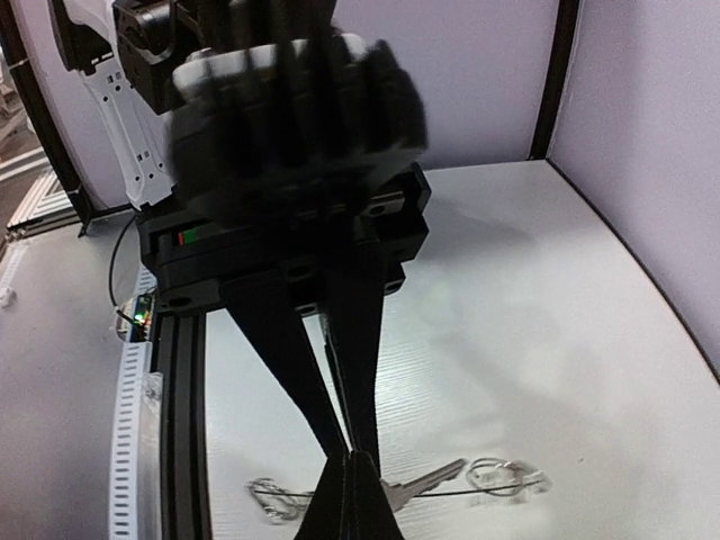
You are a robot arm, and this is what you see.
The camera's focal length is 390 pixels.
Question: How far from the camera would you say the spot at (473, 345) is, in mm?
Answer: 464 millimetres.

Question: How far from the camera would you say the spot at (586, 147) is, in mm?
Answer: 662 millimetres.

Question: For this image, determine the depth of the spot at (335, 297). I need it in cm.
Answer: 11.2 centimetres.

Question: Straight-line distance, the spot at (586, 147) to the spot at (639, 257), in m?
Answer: 0.250 metres.

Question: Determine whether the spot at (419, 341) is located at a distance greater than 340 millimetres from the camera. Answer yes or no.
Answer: Yes.

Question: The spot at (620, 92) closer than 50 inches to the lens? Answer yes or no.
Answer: Yes.

